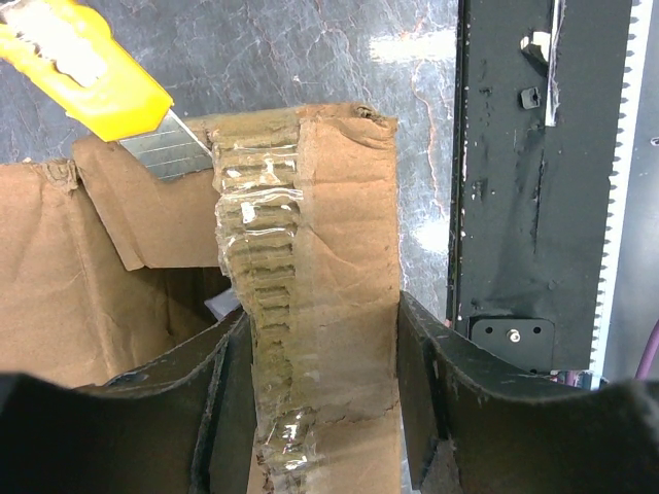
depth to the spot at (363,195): 5 inches.
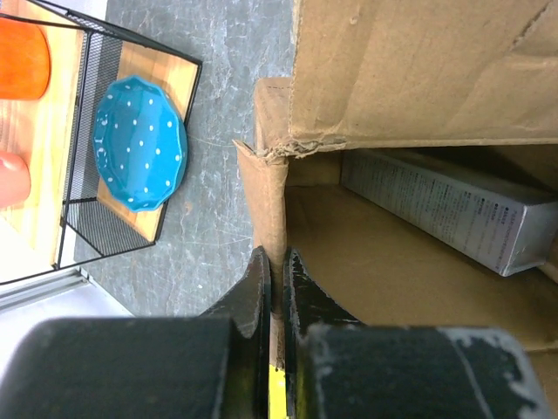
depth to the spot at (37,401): 1 inch.
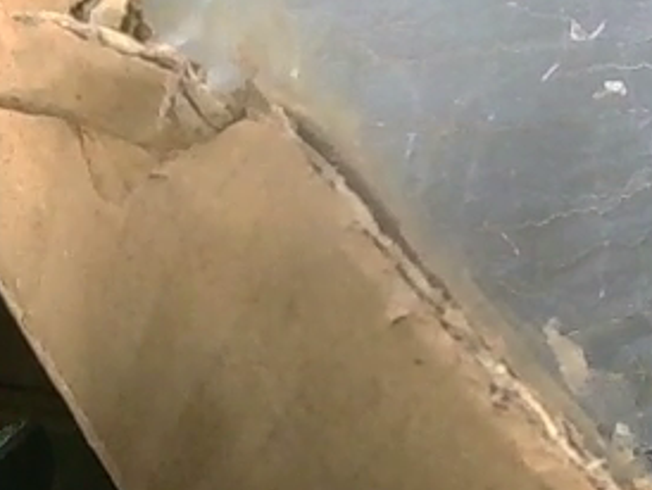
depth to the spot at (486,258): 13 inches.
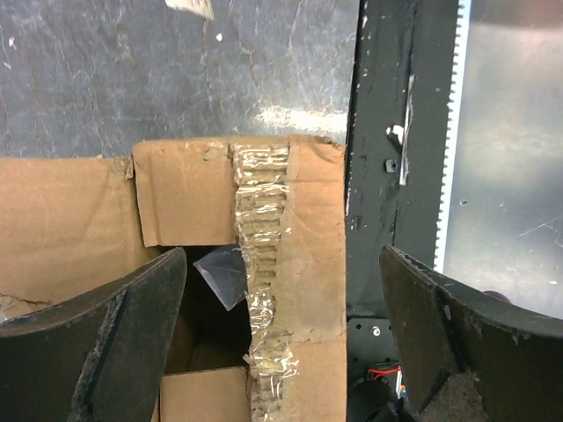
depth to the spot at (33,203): 5 inches.
